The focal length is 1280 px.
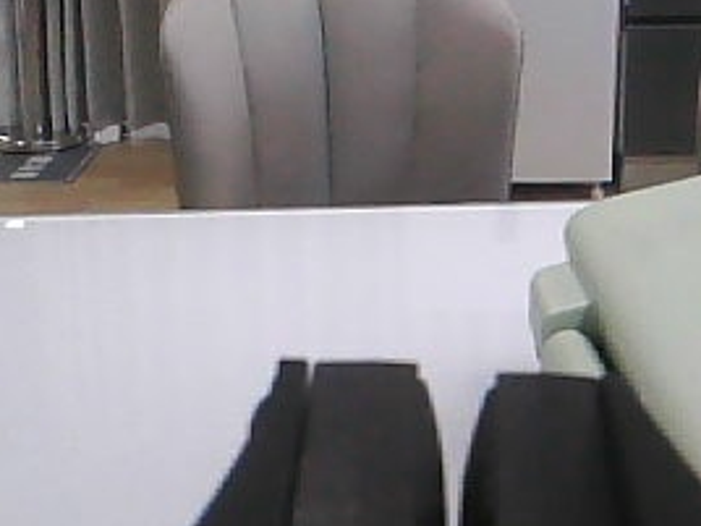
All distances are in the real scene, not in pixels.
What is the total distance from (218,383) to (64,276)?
0.198 meters

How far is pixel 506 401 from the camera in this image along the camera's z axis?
0.112 meters

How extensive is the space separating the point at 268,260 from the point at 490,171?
3.164ft

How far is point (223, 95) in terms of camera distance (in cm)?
168.5

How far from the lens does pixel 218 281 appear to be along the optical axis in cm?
79.5

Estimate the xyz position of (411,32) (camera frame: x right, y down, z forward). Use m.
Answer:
(0.085, -0.320, 1.765)

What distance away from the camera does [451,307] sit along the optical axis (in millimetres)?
743

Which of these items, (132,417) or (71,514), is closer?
(71,514)

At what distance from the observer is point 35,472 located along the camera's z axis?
1.904ft

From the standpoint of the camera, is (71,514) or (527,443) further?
(71,514)

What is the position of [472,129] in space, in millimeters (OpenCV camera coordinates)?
(167, -183, 1745)

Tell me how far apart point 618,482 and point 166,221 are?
828 millimetres

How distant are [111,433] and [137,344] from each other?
10.4cm

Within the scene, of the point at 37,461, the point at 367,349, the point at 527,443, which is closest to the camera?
the point at 527,443

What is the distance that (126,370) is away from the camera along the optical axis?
677mm

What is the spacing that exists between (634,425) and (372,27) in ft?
5.577

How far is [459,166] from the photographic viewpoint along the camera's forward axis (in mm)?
1771

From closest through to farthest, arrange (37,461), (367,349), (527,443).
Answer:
(527,443), (37,461), (367,349)

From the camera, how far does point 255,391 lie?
25.51 inches

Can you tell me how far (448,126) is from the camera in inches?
69.33

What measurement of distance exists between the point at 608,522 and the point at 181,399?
1.835 feet

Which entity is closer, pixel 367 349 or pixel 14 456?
pixel 14 456

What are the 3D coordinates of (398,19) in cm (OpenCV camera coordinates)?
(6.6, -33.8, 176.4)
